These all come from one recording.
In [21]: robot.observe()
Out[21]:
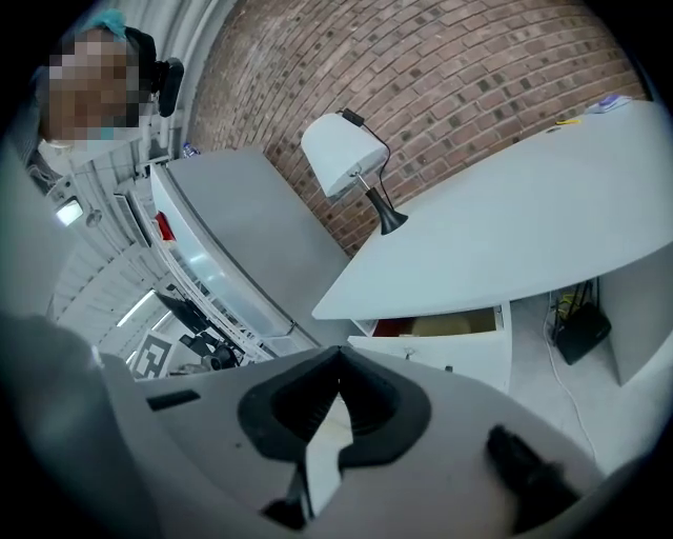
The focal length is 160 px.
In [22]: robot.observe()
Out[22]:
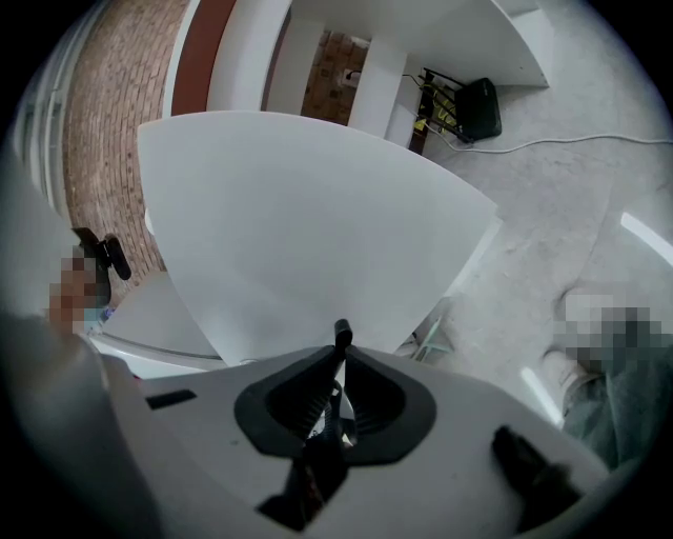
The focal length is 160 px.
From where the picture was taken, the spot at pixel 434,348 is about 56.8 centimeters away.
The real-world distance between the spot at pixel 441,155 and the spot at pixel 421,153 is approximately 14.5 centimeters.
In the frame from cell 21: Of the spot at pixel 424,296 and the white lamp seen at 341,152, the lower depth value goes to the spot at pixel 424,296.
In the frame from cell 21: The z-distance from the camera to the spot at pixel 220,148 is 90.2 centimeters.
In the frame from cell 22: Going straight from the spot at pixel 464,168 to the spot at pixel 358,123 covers 44.5 centimeters.
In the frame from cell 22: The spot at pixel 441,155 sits 56.2 centimeters from the camera.
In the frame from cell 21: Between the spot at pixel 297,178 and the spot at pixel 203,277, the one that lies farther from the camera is the spot at pixel 297,178.
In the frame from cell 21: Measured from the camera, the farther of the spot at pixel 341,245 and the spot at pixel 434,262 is the spot at pixel 341,245.
